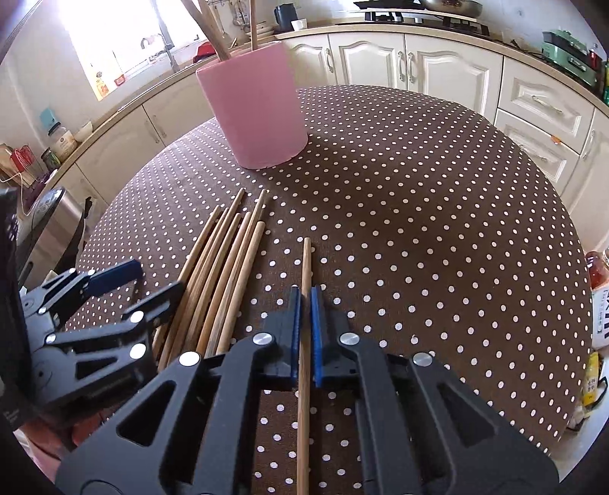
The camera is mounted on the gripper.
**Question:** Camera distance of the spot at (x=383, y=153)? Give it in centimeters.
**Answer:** 19.6cm

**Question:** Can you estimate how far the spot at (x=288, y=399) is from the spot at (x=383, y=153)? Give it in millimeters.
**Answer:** 201mm

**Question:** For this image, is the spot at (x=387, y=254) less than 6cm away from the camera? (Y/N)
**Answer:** N

